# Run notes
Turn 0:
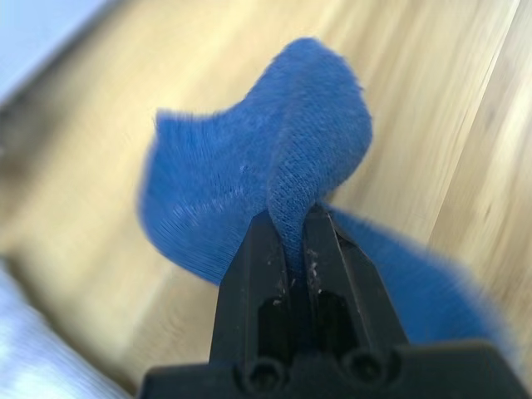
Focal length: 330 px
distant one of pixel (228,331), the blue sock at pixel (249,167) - The blue sock at pixel (249,167)
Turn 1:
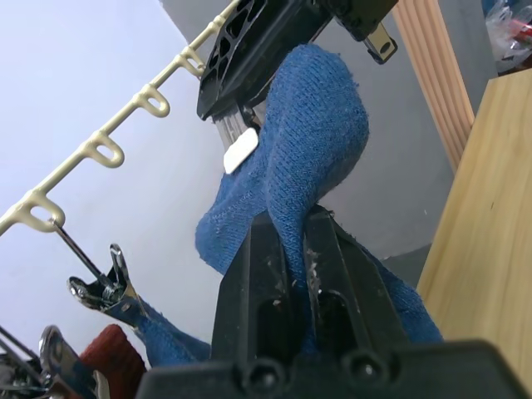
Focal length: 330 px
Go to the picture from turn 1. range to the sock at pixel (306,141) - 8.5 cm
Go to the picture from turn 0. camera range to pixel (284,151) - 9.1 cm
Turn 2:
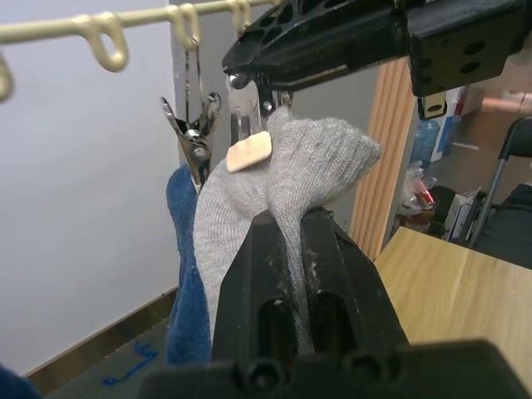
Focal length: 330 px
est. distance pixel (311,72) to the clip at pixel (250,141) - 3.3 cm
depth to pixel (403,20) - 10.3 cm
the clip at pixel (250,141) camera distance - 11.9 cm
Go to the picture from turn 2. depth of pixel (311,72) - 11.8 cm
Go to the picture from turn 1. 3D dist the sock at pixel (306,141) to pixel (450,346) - 5.4 cm
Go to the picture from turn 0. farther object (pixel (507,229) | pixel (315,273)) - Pixel (507,229)
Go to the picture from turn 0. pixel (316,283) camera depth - 6.6 cm
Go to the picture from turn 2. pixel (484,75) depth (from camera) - 11.1 cm
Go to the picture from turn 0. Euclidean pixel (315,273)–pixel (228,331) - 2.1 cm
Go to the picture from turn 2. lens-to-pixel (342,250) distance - 7.6 cm
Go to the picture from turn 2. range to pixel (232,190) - 11.7 cm
